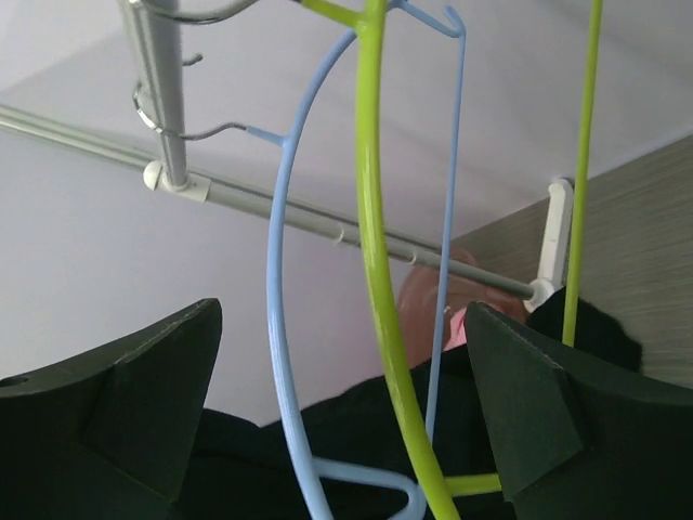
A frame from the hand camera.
Estimate the distance that separates the spot at <559, 299> and the spot at <87, 427>. (in cm)
Close to 63.5 centimeters.
Estimate the distance that separates the spot at <480, 85> and the spot at <454, 122>. (in cm)
Close to 6.2 centimeters.
Estimate the distance that separates the spot at <117, 26> and the spot at <323, 157>. (in cm)
Close to 33.3 centimeters.
